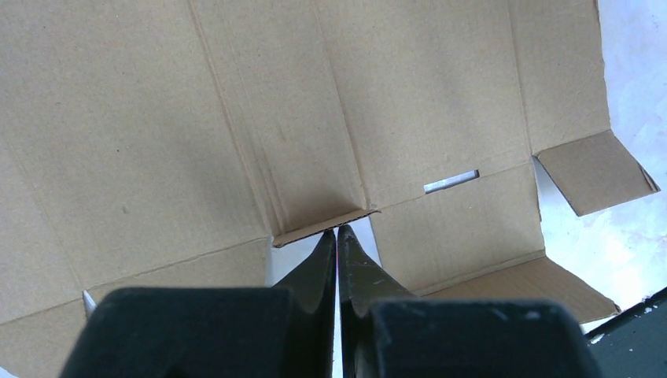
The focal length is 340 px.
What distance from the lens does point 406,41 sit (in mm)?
164

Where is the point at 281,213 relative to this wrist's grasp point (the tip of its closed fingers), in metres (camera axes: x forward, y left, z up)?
(0.023, 0.029, 0.007)

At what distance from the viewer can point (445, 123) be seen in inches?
6.84

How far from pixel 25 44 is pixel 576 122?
266 millimetres

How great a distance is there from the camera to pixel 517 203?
187mm

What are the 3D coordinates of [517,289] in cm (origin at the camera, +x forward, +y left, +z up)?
(18.1, -9.5, -5.4)

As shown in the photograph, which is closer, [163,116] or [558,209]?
[163,116]

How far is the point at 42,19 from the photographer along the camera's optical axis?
141 mm

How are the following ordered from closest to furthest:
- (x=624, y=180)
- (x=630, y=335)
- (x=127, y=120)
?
1. (x=127, y=120)
2. (x=624, y=180)
3. (x=630, y=335)

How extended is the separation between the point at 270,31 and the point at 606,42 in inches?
6.75

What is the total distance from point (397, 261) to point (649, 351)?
0.180 m

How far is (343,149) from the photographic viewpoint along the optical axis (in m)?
0.170

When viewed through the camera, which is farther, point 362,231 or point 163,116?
point 362,231

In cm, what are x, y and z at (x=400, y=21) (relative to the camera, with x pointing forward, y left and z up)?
(16.2, -2.9, 8.0)

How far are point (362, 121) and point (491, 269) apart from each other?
0.369 feet

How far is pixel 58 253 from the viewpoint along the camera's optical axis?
16.2 centimetres

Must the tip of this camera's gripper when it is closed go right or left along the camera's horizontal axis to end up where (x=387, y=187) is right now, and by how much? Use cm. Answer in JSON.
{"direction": "right", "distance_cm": 2.5}

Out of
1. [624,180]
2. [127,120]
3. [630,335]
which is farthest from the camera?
[630,335]

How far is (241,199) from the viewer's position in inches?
6.62

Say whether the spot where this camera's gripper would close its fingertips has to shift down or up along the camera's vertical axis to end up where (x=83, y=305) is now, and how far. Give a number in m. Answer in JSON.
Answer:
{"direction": "down", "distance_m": 0.039}

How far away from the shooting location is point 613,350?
210 millimetres

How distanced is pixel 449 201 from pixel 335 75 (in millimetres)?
88

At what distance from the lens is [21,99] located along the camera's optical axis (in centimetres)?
14.8

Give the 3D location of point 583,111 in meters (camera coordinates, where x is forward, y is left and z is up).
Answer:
(0.181, -0.131, 0.042)

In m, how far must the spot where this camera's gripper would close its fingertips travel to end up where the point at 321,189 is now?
0.031

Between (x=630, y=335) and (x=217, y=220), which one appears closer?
(x=217, y=220)

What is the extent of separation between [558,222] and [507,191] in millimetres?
37
